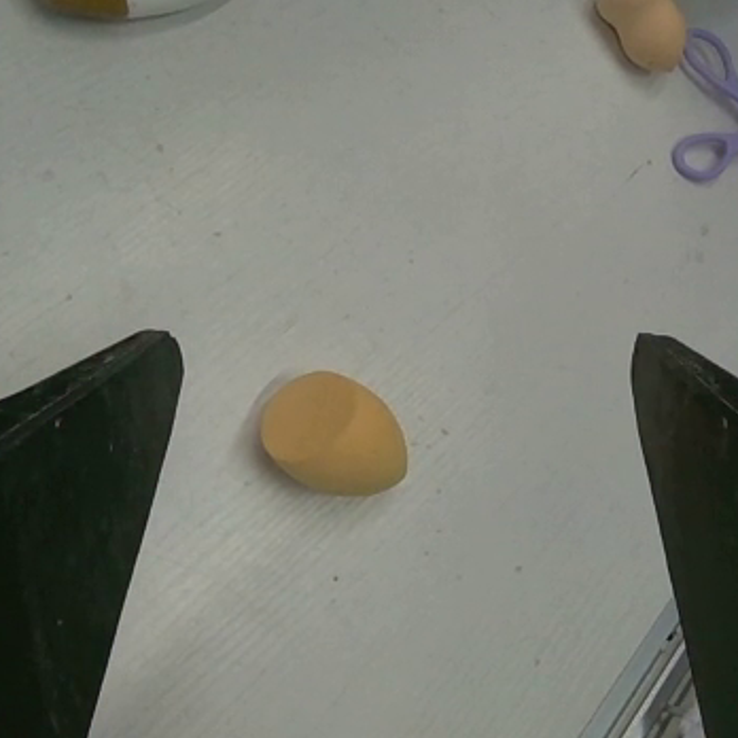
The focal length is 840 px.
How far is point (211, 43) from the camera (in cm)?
33.1
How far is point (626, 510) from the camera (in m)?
0.378
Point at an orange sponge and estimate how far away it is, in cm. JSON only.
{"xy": [334, 433], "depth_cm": 28.3}
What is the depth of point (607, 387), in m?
0.388
